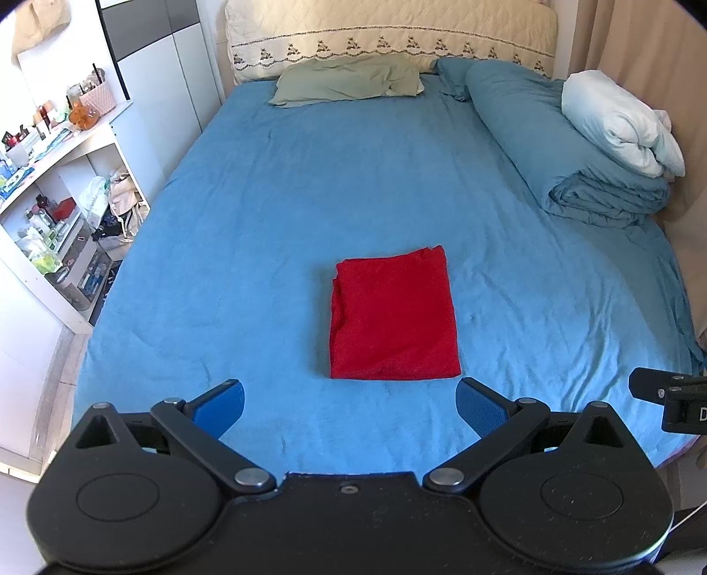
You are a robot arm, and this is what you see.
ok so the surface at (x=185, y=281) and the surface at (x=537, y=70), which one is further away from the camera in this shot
The more distant is the surface at (x=537, y=70).
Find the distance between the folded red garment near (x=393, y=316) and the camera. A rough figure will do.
The folded red garment near (x=393, y=316) sits about 0.60 m away.
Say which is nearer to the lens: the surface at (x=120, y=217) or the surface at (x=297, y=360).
The surface at (x=297, y=360) is closer to the camera.
